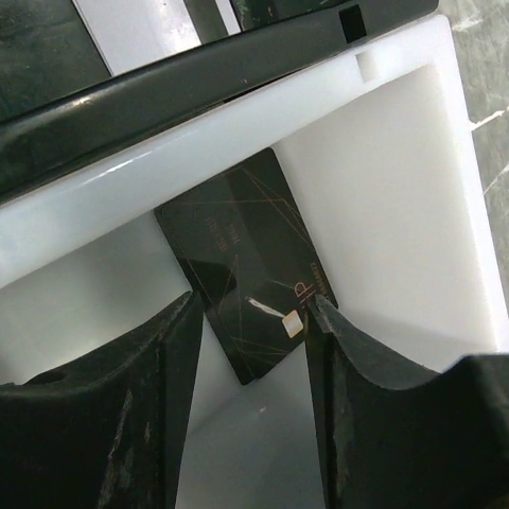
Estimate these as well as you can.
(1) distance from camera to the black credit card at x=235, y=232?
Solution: About 167 mm from the camera.
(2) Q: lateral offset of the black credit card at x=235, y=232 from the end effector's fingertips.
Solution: Around 10 mm left.
